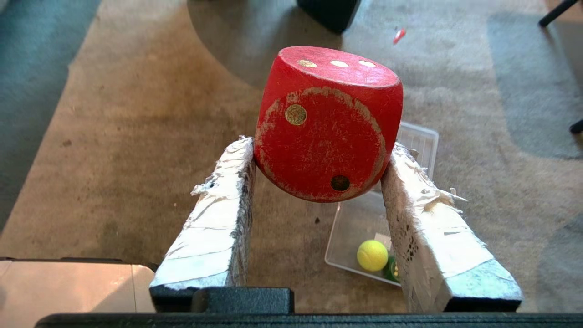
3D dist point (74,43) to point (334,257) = 101.0 centimeters.
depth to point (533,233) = 70.4 centimeters.
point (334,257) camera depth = 67.5 centimeters.
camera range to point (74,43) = 91.3 centimeters.
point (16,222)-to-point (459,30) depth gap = 23.3 centimeters.
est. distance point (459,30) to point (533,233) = 64.9 centimeters.
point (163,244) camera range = 68.7 centimeters.
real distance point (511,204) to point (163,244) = 85.6 centimeters.
